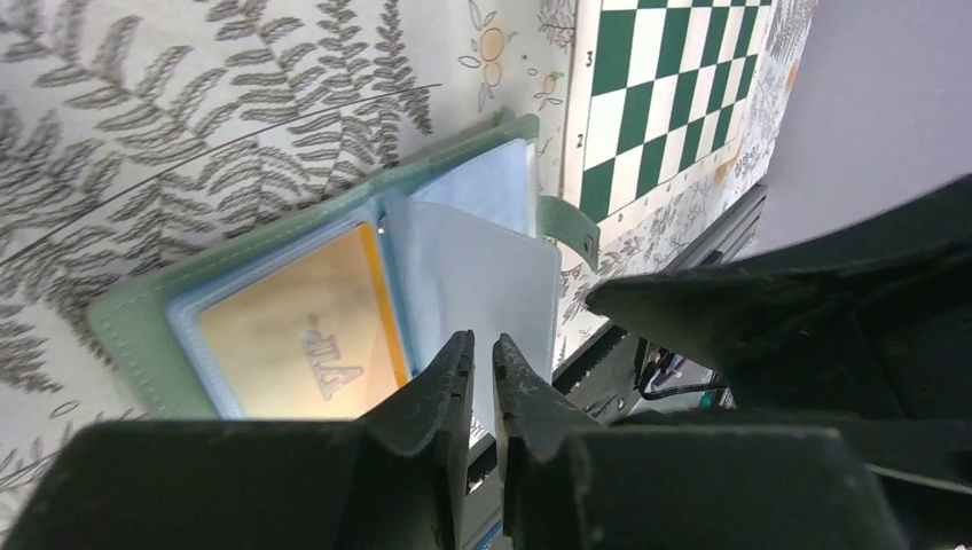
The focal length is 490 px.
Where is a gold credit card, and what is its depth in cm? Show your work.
Pixel: (298, 335)
Edge pixels: (232, 389), (391, 302)
Size in pixels = sqrt((391 - 232)^2 + (389 - 302)^2) = 181 px
Real size ≈ 5.3 cm
Depth = focal length * real size / size in pixels = 490 * 5.3 / 181 = 14.3 cm
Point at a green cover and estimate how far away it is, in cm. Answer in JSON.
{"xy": [126, 314], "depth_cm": 11.2}
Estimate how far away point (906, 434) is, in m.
0.116
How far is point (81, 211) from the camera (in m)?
0.099
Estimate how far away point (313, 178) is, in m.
0.138
